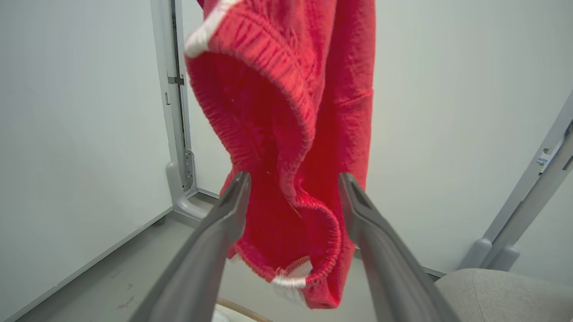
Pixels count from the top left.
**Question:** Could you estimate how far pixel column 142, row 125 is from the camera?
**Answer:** Pixel column 142, row 125 lies at roughly 59.0 centimetres from the camera.

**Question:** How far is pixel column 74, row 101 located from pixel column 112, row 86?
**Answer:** The straight-line distance between pixel column 74, row 101 and pixel column 112, row 86 is 8.4 centimetres.

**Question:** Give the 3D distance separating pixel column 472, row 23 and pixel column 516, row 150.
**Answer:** Measured in 3D, the distance from pixel column 472, row 23 to pixel column 516, row 150 is 29.6 centimetres.

